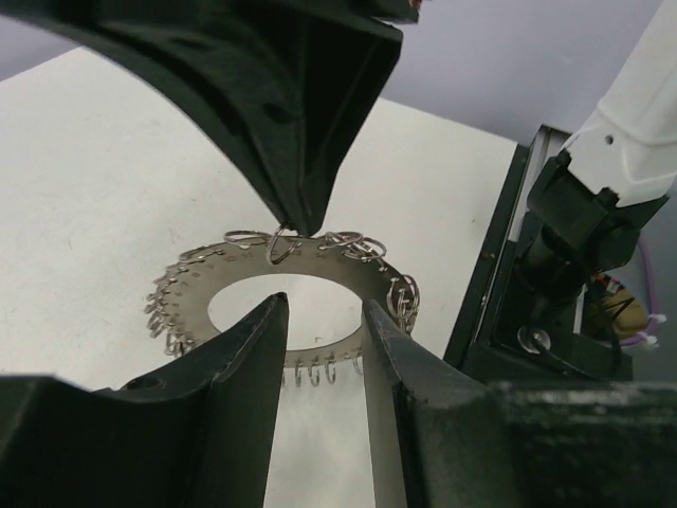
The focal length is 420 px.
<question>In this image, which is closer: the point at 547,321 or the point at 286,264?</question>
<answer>It looks like the point at 286,264 is nearer.</answer>
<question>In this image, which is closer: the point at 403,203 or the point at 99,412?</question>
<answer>It looks like the point at 99,412 is nearer.</answer>
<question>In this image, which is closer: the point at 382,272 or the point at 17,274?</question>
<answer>It looks like the point at 382,272 is nearer.</answer>
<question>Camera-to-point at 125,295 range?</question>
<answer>I'd estimate 384mm.</answer>
